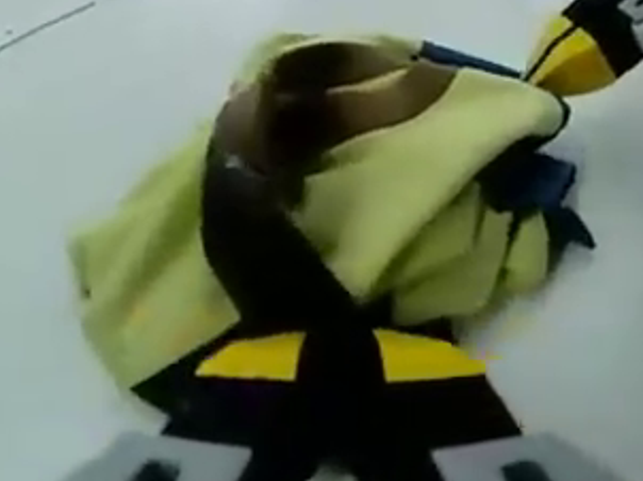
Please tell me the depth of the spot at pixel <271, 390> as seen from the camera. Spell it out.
nine centimetres

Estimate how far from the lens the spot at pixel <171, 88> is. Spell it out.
twenty-seven centimetres

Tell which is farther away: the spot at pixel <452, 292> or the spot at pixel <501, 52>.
the spot at pixel <501, 52>

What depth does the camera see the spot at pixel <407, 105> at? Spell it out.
sixteen centimetres

